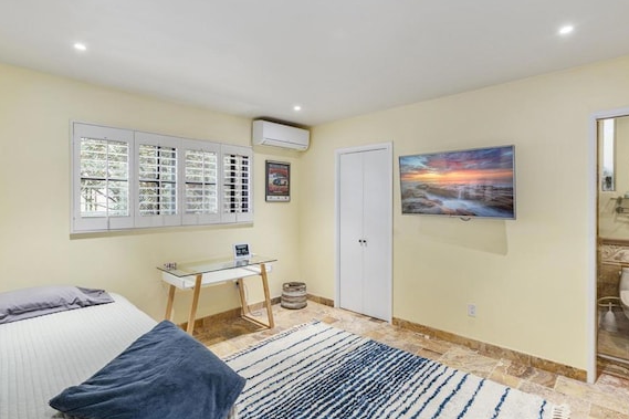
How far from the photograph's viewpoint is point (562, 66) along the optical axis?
101 inches

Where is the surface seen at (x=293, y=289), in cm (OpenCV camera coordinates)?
(-28, 107, 442)

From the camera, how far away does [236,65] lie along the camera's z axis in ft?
8.41

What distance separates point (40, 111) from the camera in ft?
8.83

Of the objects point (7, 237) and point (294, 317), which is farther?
point (294, 317)

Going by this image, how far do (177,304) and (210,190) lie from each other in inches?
50.8

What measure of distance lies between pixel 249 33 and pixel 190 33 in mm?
370

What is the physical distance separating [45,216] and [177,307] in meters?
1.49

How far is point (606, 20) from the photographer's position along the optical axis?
1.90 m

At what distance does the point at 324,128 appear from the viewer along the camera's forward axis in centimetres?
449

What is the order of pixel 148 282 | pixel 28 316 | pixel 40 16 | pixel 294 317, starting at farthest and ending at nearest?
1. pixel 294 317
2. pixel 148 282
3. pixel 28 316
4. pixel 40 16

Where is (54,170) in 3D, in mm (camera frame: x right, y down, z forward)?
(-2189, -327, 2775)

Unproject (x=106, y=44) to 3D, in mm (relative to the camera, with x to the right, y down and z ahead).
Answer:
(-1408, -1117, 2217)

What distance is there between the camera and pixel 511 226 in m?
2.93

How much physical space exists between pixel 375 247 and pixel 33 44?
3547 millimetres

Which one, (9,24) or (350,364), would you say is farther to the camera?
(350,364)

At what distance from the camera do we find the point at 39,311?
242cm

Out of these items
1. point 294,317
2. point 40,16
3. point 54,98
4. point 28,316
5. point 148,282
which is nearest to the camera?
point 40,16

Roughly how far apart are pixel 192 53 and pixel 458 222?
9.09 feet

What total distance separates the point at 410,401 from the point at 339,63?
8.37ft

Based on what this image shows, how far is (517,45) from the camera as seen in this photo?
222cm

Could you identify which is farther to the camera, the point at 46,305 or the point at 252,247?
the point at 252,247

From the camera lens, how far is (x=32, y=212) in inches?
106
